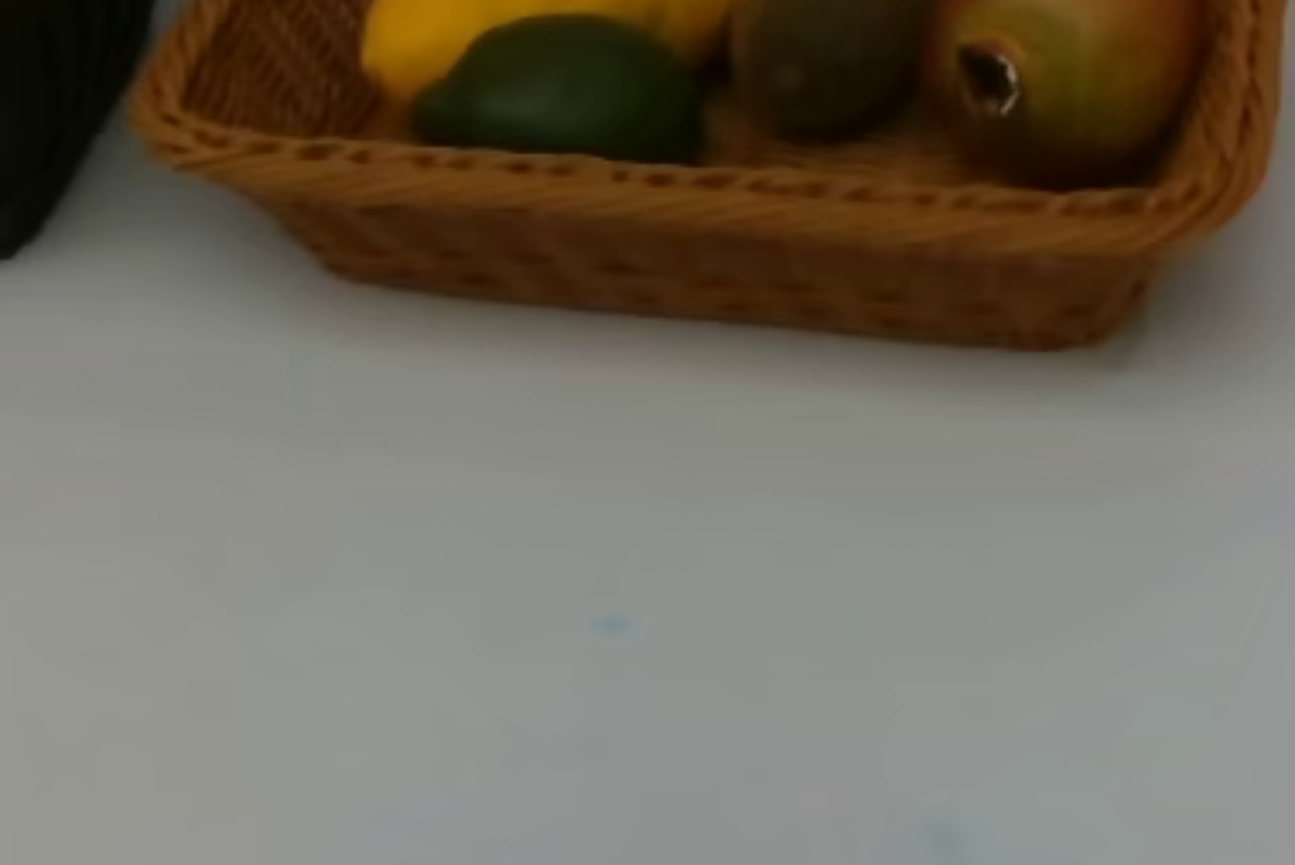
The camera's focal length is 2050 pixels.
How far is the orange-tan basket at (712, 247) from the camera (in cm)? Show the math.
Actual size ~ 29.7 cm
Edge pixels: (158, 40), (1278, 91)
Size in the image = sqrt((1278 - 158)**2 + (91 - 40)**2) = 1121 px
Depth = focal length * actual size / size in the image = 2050 * 29.7 / 1121 = 54.3 cm
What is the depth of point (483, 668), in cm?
49.6
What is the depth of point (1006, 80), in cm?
56.0
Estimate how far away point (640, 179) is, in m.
0.521
